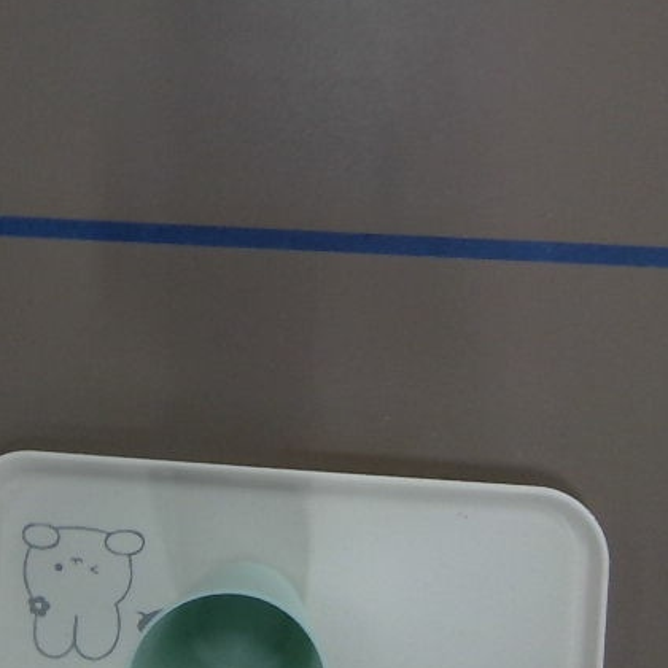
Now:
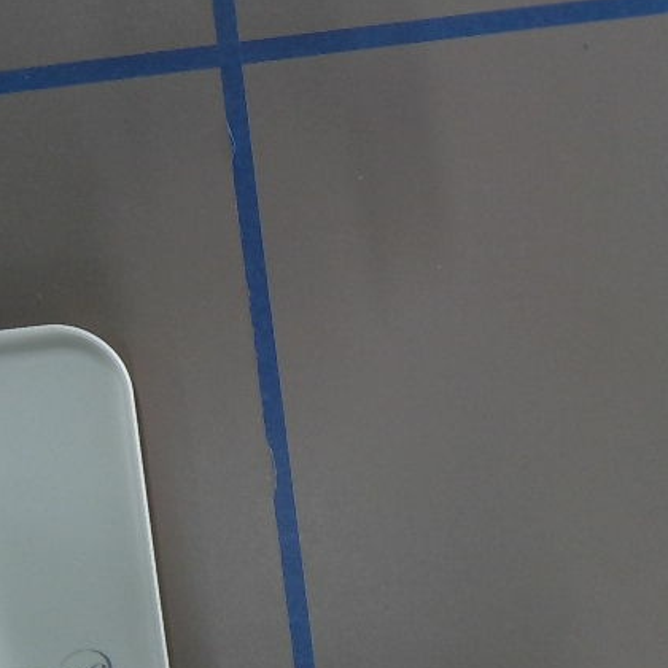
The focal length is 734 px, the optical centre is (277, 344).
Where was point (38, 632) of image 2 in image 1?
out of view
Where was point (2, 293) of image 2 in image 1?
[484, 445]
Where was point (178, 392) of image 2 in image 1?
[638, 571]
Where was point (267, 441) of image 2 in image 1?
out of view
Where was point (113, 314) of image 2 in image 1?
[587, 483]
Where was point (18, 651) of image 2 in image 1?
out of view
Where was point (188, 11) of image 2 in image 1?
out of view
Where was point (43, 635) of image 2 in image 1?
out of view
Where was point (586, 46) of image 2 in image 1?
out of view
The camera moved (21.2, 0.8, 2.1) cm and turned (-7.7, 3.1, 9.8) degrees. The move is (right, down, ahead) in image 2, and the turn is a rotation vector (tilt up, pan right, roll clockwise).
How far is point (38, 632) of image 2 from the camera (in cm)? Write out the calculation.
Match in image 1: out of view, so can't triangulate
Depth ≈ 35.4 cm
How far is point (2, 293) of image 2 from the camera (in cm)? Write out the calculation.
Match in image 1: (484, 445)
Lens distortion: small
Without the rotation = (484, 445) rotated by (7.7, -3.1, -9.8) degrees = (446, 313)
Parallax in x = 446 − 2 = 444 px
Pixels from centre = 446 − 277 = 169 px
Depth = (focal length × move right − pixels from centre × move ahead) / parallax = (734 × 21.2 − 169 × 2.1) / 444 = (15560.8 − 354.9) / 444 = 15205.9 / 444 = 34.2 cm
